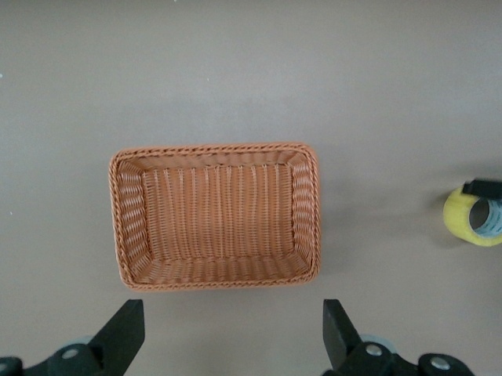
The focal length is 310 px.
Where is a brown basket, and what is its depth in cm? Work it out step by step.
Location: (209, 215)
Opposite edges: (114, 220), (318, 212)
Size in pixels = √((318 - 114)² + (220 - 212)²) = 204 px
True size ≈ 33.7 cm
Distance from the camera = focal length · true size / size in pixels = 310 · 33.7 / 204 = 51.2 cm
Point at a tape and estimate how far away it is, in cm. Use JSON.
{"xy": [459, 204], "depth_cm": 55.2}
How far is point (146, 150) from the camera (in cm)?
49.4
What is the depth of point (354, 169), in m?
0.566
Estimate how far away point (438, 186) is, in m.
0.577
